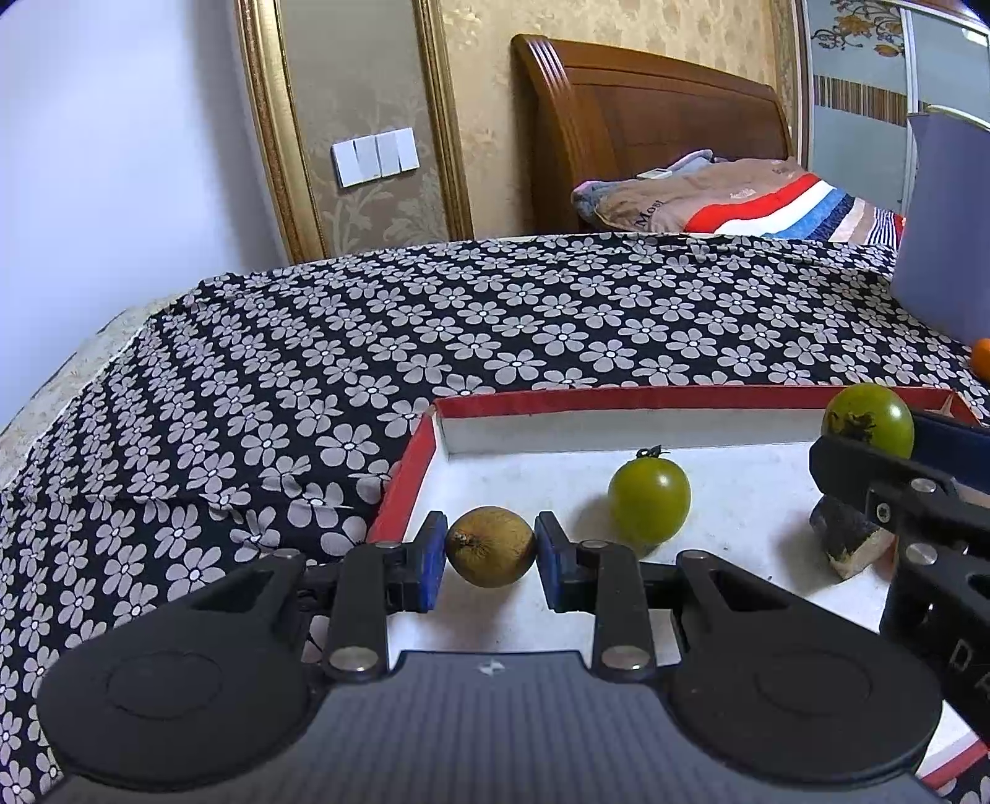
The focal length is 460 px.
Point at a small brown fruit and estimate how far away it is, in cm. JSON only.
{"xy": [489, 545], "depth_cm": 13.8}
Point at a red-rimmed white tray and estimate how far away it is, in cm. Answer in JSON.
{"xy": [527, 453], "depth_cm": 22.6}
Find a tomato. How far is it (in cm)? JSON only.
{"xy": [648, 490], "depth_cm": 16.8}
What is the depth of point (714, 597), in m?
0.072
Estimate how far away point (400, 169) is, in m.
0.830
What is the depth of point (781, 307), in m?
0.337
